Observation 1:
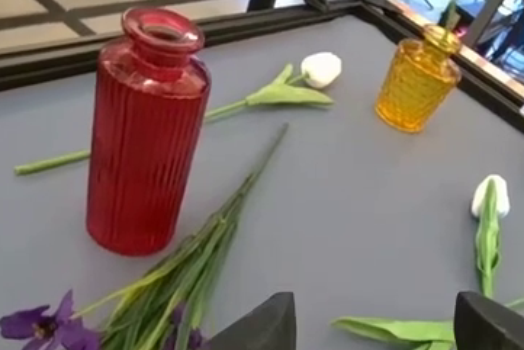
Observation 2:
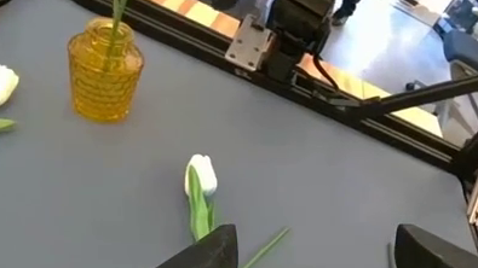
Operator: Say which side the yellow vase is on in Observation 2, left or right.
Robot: left
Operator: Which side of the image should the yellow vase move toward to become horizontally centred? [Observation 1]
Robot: left
